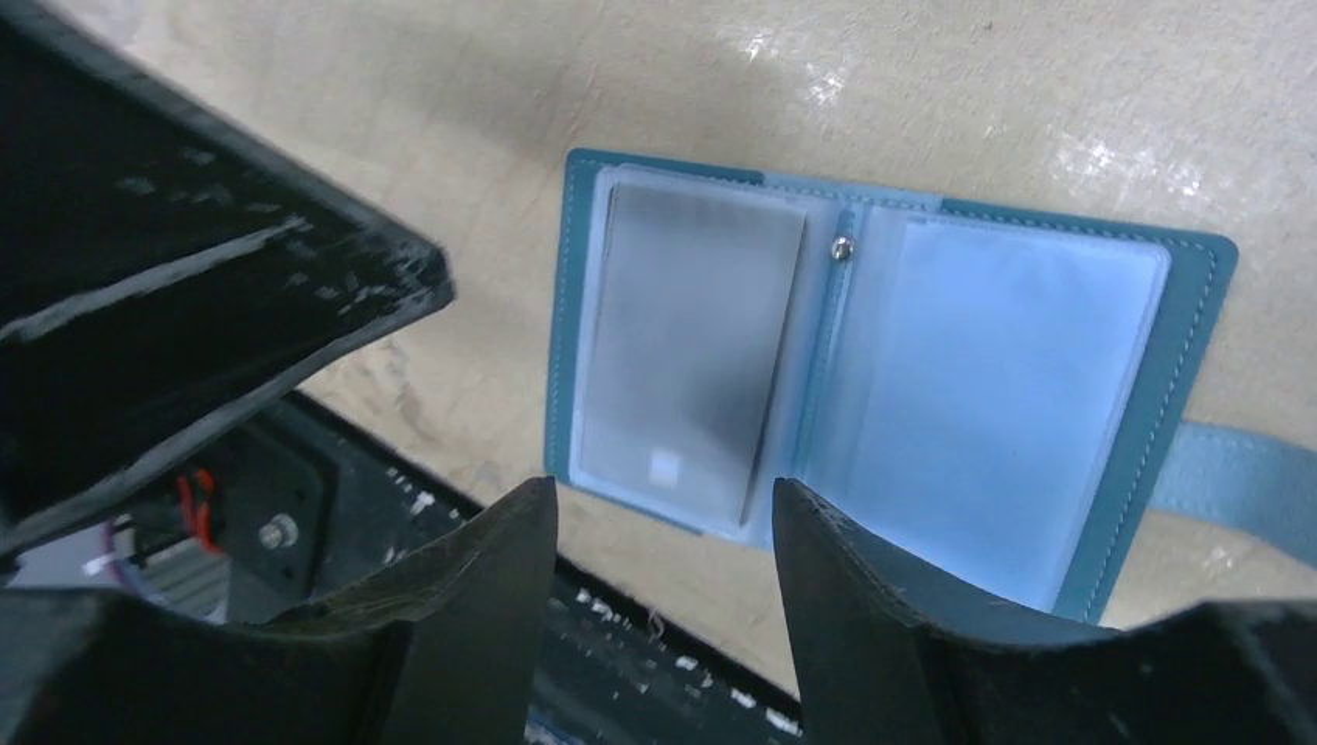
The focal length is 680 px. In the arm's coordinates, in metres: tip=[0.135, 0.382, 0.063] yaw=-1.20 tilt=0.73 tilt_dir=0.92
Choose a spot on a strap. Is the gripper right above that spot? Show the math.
Strap: at (1237, 481)
Where the gripper would land: (726, 451)
Gap right in the picture ≈ 0.114 m
Gap up in the picture ≈ 0.004 m
Picture right, in the arm's axes = (cos(yaw), sin(yaw)) = (cos(-1.20), sin(-1.20)) = (0.362, -0.932)
Picture up, in the arm's axes = (-sin(yaw), cos(yaw)) = (0.932, 0.362)
Move = gap right · picture right + gap up · picture up = 0.114 · (0.362, -0.932) + 0.004 · (0.932, 0.362) = (0.045, -0.105) m
Goal = tip + move = (0.135, 0.382) + (0.045, -0.105) = (0.180, 0.277) m
Length of the move = √(0.045² + (-0.105)²) = 0.114 m
Lined up (within 0.02 m)? 0.114 ≥ 0.02, so no
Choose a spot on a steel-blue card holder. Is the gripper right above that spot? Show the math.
Steel-blue card holder: at (921, 349)
Where the gripper would land: (726, 451)
Gap right in the picture ≈ 0.047 m
Gap up in the picture ≈ 0.031 m
Picture right, in the arm's axes = (cos(yaw), sin(yaw)) = (cos(-1.20), sin(-1.20)) = (0.362, -0.932)
Picture up, in the arm's axes = (-sin(yaw), cos(yaw)) = (0.932, 0.362)
Move = gap right · picture right + gap up · picture up = 0.047 · (0.362, -0.932) + 0.031 · (0.932, 0.362) = (0.046, -0.033) m
Goal = tip + move = (0.135, 0.382) + (0.046, -0.033) = (0.181, 0.349) m
Length of the move = √(0.046² + (-0.033)²) = 0.057 m
Lined up (within 0.02 m)? 0.057 ≥ 0.02, so no
